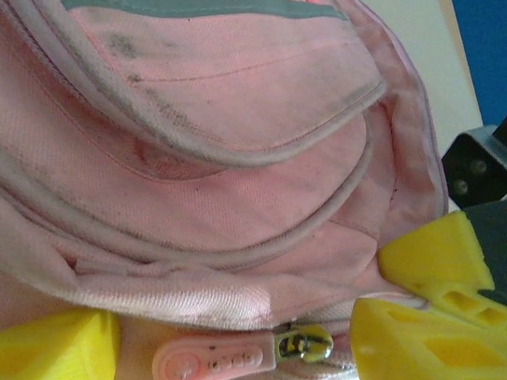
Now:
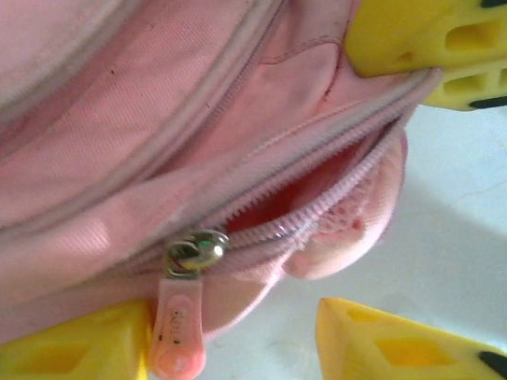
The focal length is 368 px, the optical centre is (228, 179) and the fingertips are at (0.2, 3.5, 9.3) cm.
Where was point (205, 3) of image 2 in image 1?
[321, 156]
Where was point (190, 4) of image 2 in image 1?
[313, 150]
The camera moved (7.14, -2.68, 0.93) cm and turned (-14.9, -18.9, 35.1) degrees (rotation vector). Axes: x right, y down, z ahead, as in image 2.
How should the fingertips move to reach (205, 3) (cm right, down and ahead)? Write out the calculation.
Same point in image 1: (321, 156)
Lens distortion: small
With the camera's turn undone = (321, 156) rotated by (14.9, 18.9, -35.1) degrees = (401, -54)
Disparity in x = 401 - 205 = 196 px
Pixels from centre = 401 - 228 = 173 px
Depth = (focal length * move right - pixels from centre * move ahead) / disparity = (368 * 7.14 - 173 * 0.93) / 196 = (2627.52 - 160.89) / 196 = 2466.63 / 196 = 12.6 cm
Right of the camera = (x - centre x) * depth / focal length = (205 - 228) * 12.6 / 368 = -0.8 cm
Down from the camera = (y - centre y) * depth / focal length = (3 - 179) * 12.6 / 368 = -6.0 cm
From the fingertips = (right, down, depth) - fingertips = (-0.8, -6.0, 12.6) - (0.2, 3.5, 9.3) = (-1.0, -9.5, 3.3) cm
If I closed now, would that point be between the fingertips? no
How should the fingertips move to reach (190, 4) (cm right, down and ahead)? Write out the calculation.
Same point in image 1: (313, 150)
Lens distortion: small
With the camera's turn undone = (313, 150) rotated by (14.9, 18.9, -35.1) degrees = (388, -53)
Disparity in x = 388 - 190 = 198 px
Pixels from centre = 388 - 228 = 160 px
Depth = (focal length * move right - pixels from centre * move ahead) / disparity = (368 * 7.14 - 160 * 0.93) / 198 = (2627.52 - 148.8) / 198 = 2478.72 / 198 = 12.5 cm
Right of the camera = (x - centre x) * depth / focal length = (190 - 228) * 12.5 / 368 = -1.3 cm
Down from the camera = (y - centre y) * depth / focal length = (4 - 179) * 12.5 / 368 = -5.9 cm
From the fingertips = (right, down, depth) - fingertips = (-1.3, -5.9, 12.5) - (0.2, 3.5, 9.3) = (-1.5, -9.4, 3.2) cm
If I closed now, would that point be between the fingertips? no
